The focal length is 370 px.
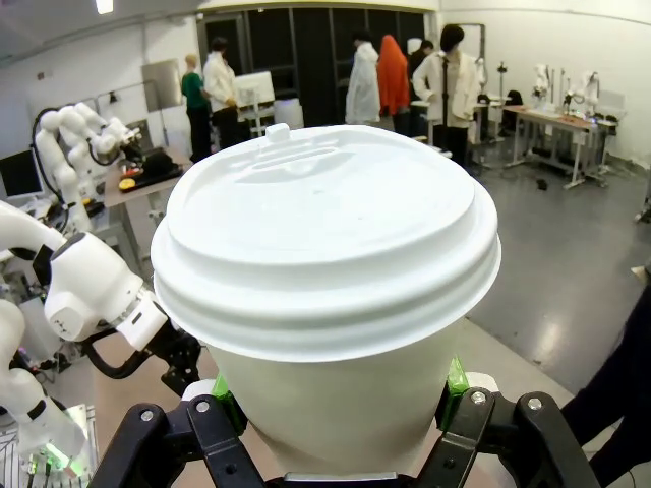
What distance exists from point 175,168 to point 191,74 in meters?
2.871

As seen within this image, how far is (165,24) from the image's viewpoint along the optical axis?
485.1 cm

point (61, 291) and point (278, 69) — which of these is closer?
point (61, 291)

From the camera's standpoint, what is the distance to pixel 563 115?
3750 millimetres

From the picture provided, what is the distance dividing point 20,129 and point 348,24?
19.823 feet

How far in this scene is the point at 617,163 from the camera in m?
4.538

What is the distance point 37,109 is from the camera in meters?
4.230

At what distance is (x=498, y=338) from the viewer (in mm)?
1921

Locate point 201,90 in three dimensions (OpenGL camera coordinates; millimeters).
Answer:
(-1478, 1928, -3987)

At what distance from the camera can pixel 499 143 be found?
527.5 cm

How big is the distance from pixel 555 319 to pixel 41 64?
7.022 metres

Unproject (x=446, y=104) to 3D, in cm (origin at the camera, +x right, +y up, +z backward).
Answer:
(102.5, 126.4, -288.6)

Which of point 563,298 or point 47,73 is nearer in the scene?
point 563,298

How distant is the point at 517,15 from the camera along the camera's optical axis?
4.919 meters

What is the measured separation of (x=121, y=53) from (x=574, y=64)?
716.4cm

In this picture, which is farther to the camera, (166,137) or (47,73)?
(166,137)

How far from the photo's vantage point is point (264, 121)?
518.5 centimetres

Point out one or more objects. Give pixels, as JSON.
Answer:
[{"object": "cup", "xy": [327, 254]}]
